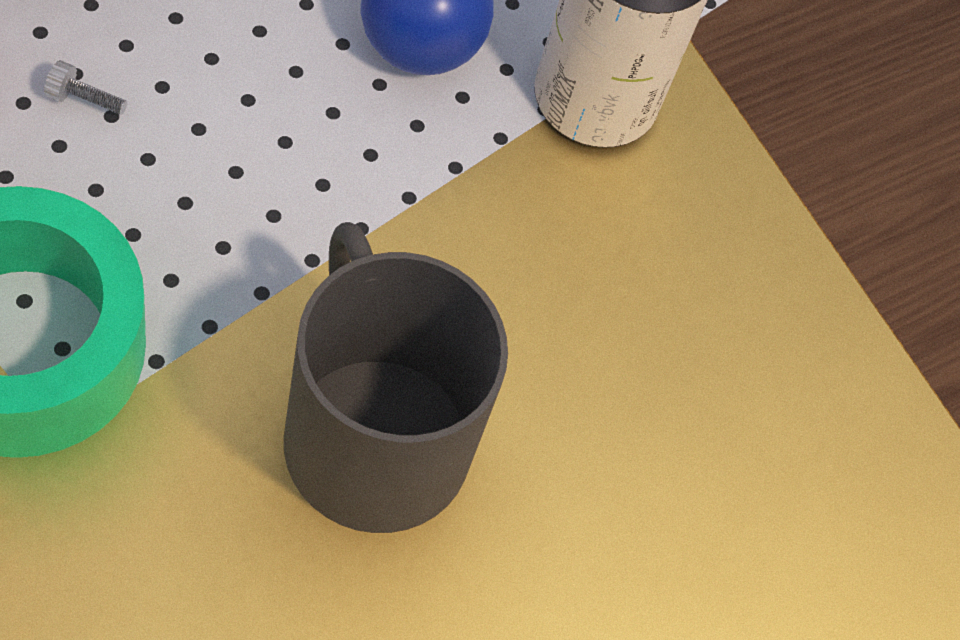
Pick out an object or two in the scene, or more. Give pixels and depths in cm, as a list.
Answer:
- mug (390,378): 82.7 cm

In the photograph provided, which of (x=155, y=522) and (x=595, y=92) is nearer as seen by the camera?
(x=155, y=522)

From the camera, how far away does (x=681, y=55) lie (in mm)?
856

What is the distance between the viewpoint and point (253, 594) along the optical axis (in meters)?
0.77

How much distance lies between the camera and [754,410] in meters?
0.85

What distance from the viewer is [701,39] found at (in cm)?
194.4

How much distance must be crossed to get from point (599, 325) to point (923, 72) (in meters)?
1.22

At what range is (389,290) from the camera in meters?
0.77

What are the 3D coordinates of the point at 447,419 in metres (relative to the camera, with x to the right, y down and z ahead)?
(-0.015, 0.046, 0.822)

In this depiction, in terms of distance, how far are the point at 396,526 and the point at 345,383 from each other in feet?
0.24

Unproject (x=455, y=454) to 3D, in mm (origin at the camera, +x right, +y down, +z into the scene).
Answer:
(-10, 56, 737)

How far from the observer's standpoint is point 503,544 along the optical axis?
31.59 inches

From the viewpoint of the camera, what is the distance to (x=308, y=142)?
88.3 centimetres

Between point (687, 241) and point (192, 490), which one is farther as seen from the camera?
point (687, 241)

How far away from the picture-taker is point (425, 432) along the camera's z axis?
32.17 inches

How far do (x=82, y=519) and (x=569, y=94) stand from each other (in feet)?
1.02

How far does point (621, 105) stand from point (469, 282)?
173mm
